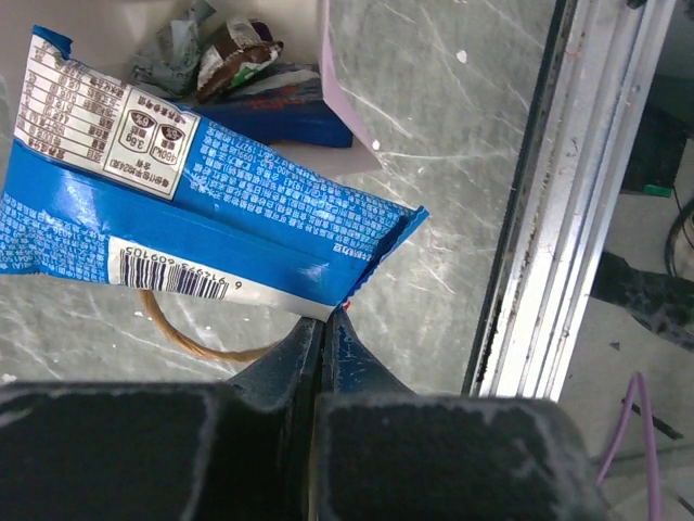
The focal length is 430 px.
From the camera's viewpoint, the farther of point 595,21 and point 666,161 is point 666,161.
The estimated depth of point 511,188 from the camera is 39.8 cm.
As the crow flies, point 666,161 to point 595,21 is 62.5 cm.
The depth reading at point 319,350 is 10.5 cm.
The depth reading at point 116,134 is 10.2 cm.
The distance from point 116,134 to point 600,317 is 134.0 cm.
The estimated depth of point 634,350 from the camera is 121.7 cm.
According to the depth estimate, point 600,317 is 118.4 cm from the camera.
